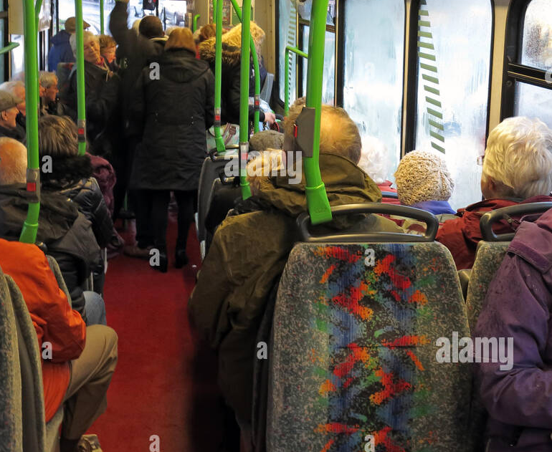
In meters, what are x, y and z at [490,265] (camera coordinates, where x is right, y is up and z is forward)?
(0.57, -0.10, 2.17)

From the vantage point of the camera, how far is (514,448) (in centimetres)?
196

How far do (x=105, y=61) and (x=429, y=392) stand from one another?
512cm

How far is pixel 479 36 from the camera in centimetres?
452

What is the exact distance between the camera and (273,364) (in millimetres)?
2129

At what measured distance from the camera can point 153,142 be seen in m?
5.81

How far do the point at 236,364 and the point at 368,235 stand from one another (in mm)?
617

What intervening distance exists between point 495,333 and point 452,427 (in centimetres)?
41

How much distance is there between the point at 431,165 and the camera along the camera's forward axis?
3.19 metres

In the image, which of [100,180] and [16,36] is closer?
[100,180]

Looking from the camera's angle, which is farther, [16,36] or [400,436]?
[16,36]

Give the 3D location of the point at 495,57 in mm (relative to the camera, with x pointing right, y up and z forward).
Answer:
(1093, 841, 4070)

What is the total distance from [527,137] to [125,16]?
599 cm

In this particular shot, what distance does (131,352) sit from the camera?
4.55 m

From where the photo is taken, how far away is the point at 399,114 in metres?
6.05

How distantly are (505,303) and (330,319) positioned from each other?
451 millimetres

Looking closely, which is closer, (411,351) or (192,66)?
(411,351)

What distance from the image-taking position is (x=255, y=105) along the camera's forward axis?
480 cm

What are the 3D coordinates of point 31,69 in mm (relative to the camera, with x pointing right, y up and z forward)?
(-794, 510, 2628)

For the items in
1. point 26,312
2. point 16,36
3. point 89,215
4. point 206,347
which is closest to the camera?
point 26,312

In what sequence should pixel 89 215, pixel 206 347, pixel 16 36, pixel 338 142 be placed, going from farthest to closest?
pixel 16 36, pixel 206 347, pixel 89 215, pixel 338 142

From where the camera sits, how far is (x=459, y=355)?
7.10ft

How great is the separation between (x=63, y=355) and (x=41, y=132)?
60.7 inches
